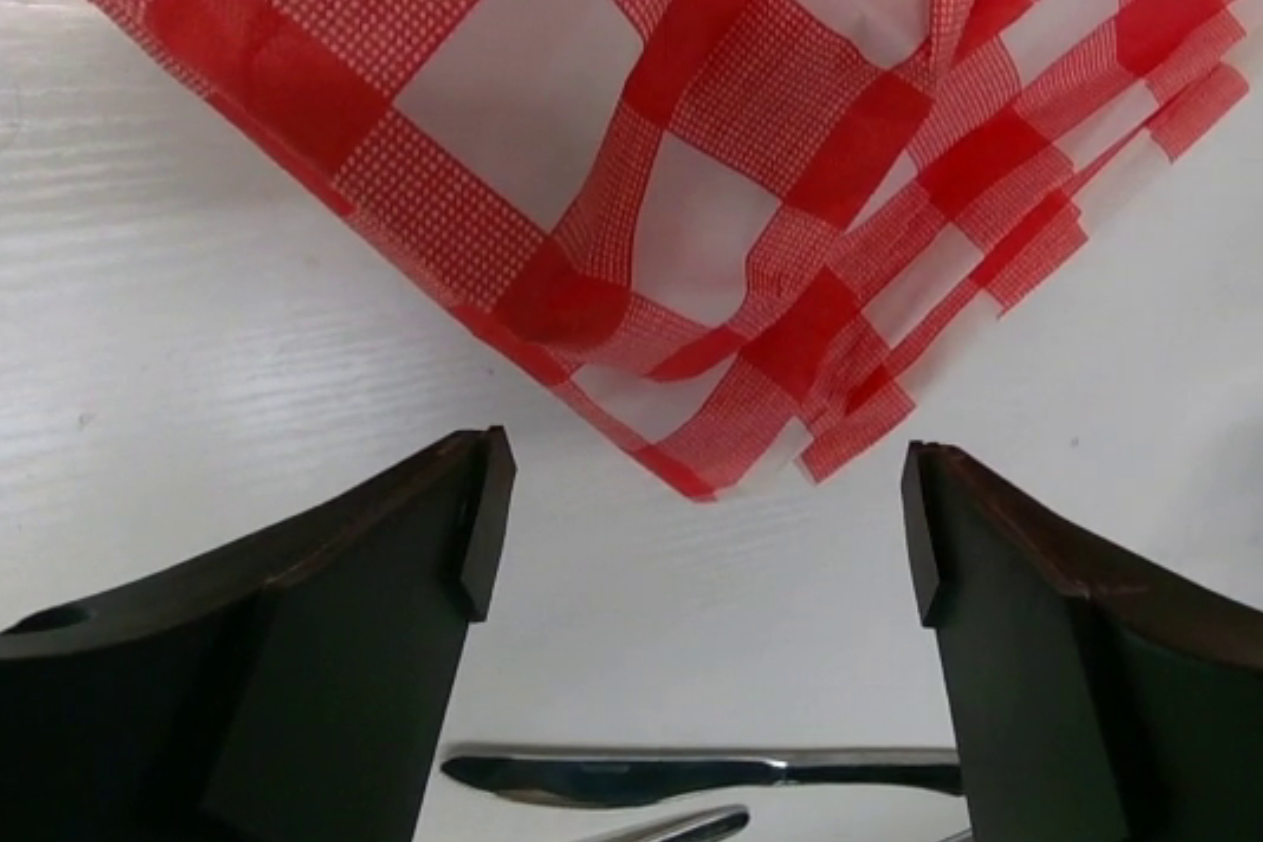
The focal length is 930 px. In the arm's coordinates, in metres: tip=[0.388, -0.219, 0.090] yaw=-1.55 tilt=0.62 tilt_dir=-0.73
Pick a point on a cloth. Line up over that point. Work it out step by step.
Cloth: at (724, 86)
Going straight down, the gripper lands at: (632, 374)
Offset right in the image ≈ 0.022 m
Offset up in the image ≈ 0.051 m
Image right, in the arm's axes = (cos(yaw), sin(yaw)) = (cos(-1.55), sin(-1.55)) = (0.021, -1.000)
Image up, in the arm's axes = (-sin(yaw), cos(yaw)) = (1.000, 0.021)
Move = offset right × image right + offset up × image up = 0.022 × (0.021, -1.000) + 0.051 × (1.000, 0.021) = (0.051, -0.021) m
Target = tip + move = (0.388, -0.219) + (0.051, -0.021) = (0.439, -0.240) m
Distance to move = √(0.051² + (-0.021)²) = 0.055 m
Lined up already (within 0.02 m)? 0.055 ≥ 0.02, so no
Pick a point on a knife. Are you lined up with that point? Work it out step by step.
Knife: at (545, 776)
Going straight down, the gripper lands at: (632, 374)
Offset right in the image ≈ -0.018 m
Offset up in the image ≈ -0.150 m
Image right, in the arm's axes = (cos(yaw), sin(yaw)) = (cos(-1.55), sin(-1.55)) = (0.021, -1.000)
Image up, in the arm's axes = (-sin(yaw), cos(yaw)) = (1.000, 0.021)
Move = offset right × image right + offset up × image up = -0.018 × (0.021, -1.000) + (-0.150) × (1.000, 0.021) = (-0.150, 0.015) m
Target = tip + move = (0.388, -0.219) + (-0.150, 0.015) = (0.238, -0.204) m
Distance to move = √((-0.150)² + 0.015²) = 0.151 m
Lined up (within 0.02 m)? 0.151 ≥ 0.02, so no
